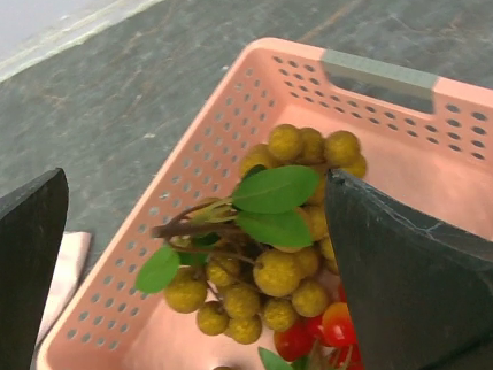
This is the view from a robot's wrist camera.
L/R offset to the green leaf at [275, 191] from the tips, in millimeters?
41 mm right.

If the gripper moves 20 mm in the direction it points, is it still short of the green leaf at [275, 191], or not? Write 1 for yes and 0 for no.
1

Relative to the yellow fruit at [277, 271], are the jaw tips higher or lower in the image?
Higher.

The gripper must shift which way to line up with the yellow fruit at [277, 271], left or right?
Right.

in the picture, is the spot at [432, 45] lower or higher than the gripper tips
Higher.

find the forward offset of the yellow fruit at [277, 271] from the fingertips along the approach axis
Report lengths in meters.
0.016 m.

